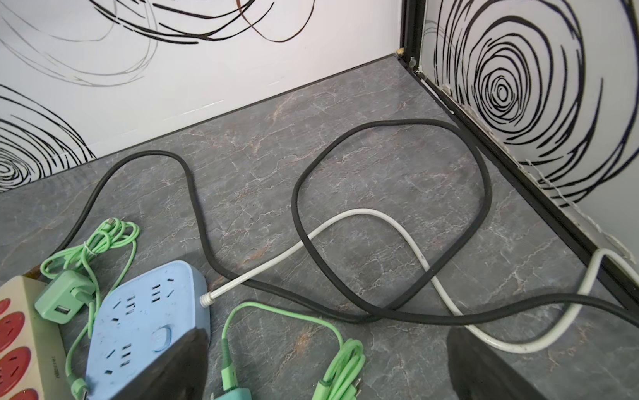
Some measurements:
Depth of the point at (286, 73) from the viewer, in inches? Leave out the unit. 18.7
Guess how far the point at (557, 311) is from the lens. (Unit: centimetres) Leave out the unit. 20.5
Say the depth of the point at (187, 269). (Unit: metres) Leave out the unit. 0.266
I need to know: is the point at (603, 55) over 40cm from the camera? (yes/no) no
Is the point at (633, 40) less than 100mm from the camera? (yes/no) no
